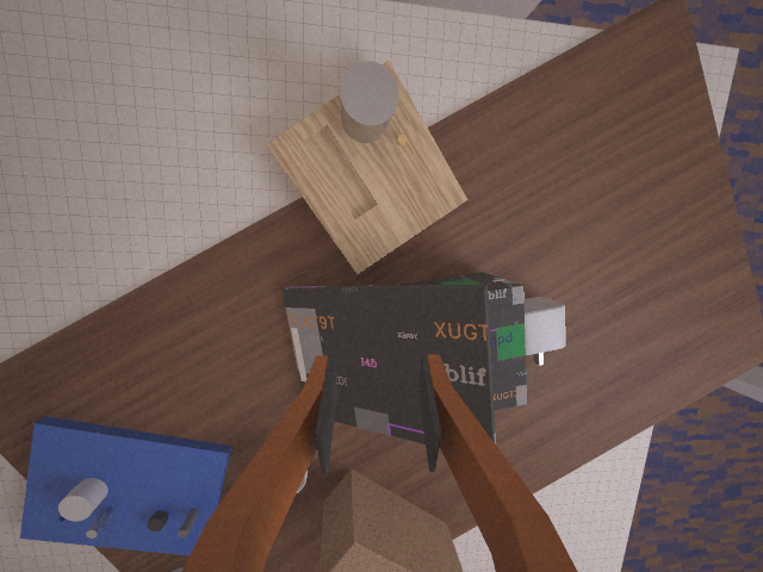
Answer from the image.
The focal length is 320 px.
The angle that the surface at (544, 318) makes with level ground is 0°.
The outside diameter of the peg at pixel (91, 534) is 0.8 cm.
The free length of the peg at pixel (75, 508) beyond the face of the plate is 1.8 cm.
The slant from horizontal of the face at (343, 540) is 90°.
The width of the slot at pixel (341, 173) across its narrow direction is 2.1 cm.
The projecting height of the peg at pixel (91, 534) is 2.1 cm.
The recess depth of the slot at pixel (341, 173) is 0.5 cm.
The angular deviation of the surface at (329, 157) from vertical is 90°.
